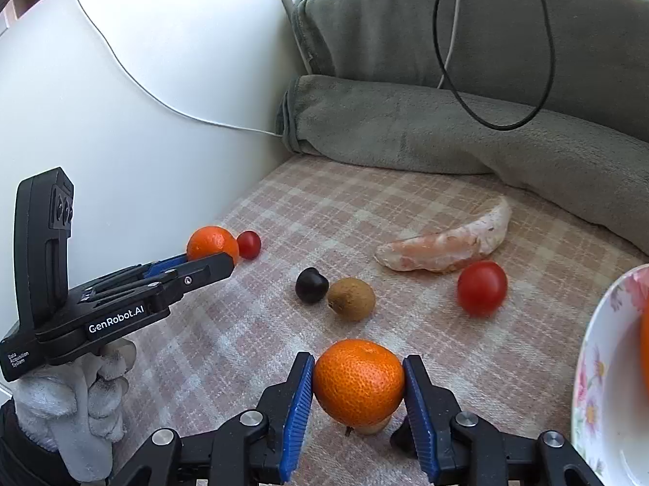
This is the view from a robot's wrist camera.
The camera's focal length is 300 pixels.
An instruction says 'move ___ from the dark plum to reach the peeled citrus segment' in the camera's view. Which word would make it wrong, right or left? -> left
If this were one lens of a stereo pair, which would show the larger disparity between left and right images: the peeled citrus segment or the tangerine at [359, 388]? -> the tangerine
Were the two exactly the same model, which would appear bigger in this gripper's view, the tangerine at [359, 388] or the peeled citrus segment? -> the tangerine
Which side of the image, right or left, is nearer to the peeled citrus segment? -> right
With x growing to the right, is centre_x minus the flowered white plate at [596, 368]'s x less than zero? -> yes
